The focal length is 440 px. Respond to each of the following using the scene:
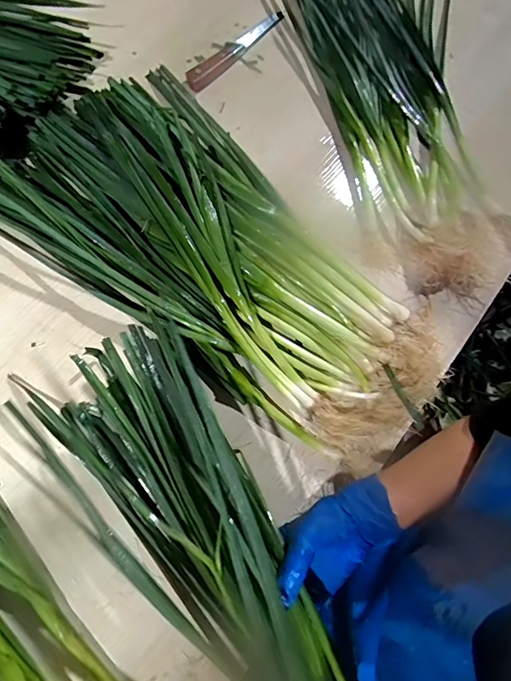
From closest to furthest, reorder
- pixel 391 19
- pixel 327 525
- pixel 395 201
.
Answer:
pixel 327 525
pixel 395 201
pixel 391 19

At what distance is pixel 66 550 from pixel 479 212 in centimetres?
69.2

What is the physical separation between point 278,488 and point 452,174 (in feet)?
1.690

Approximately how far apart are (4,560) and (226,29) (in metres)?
0.830

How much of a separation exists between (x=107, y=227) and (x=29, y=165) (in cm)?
16.4

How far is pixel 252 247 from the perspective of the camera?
579mm

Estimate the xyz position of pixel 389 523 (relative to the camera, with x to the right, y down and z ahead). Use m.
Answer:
(0.125, 0.171, 0.436)

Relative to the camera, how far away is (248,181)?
601 millimetres

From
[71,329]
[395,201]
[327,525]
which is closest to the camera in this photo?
[327,525]

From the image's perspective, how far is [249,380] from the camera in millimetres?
548

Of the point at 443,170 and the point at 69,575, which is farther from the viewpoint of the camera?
the point at 443,170

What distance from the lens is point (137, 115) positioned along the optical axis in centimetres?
61.5

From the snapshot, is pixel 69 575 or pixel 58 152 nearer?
pixel 69 575

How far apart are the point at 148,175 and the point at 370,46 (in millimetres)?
440

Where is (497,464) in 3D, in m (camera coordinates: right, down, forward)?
(0.169, 0.086, 0.328)

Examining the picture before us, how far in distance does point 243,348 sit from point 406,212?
32.5 cm

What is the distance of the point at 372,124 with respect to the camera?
2.208ft

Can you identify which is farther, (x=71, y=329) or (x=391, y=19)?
(x=391, y=19)

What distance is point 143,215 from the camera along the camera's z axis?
56.5 centimetres

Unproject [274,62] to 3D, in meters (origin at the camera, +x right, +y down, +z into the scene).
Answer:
(0.032, -0.467, 0.725)

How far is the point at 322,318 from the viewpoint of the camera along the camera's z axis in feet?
1.828

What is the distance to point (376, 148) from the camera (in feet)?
2.207

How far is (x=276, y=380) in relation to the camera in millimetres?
535
